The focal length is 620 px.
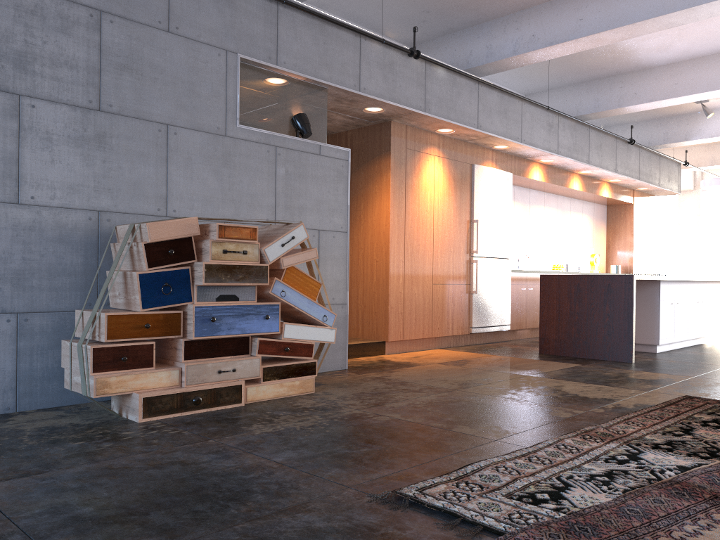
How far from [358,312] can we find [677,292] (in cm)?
417

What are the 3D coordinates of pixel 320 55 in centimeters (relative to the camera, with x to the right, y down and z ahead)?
(-61, -212, 578)

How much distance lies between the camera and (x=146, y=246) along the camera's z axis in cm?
389

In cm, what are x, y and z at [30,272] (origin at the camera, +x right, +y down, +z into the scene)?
(-231, -7, 403)

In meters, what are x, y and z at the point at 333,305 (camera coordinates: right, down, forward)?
(-0.50, 0.21, 5.94)

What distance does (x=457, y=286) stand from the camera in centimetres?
816

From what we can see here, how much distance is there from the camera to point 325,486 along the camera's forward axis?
263 centimetres

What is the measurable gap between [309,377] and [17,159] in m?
2.46

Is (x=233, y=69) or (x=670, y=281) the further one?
(x=670, y=281)

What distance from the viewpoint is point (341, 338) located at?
602 cm

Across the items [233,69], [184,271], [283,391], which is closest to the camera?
[184,271]

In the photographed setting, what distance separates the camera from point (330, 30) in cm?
586

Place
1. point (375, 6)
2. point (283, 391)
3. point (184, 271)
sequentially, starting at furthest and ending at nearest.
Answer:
1. point (375, 6)
2. point (283, 391)
3. point (184, 271)

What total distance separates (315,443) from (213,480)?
2.39ft

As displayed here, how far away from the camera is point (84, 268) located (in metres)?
4.27

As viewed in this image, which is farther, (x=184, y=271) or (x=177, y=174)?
(x=177, y=174)

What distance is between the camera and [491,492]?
2.53 m

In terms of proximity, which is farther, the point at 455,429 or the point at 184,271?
the point at 184,271

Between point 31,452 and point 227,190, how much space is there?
260 cm

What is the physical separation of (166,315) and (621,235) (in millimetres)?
10506

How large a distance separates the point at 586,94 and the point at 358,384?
668cm

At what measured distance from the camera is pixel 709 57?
8408mm

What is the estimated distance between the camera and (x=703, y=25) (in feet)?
24.5
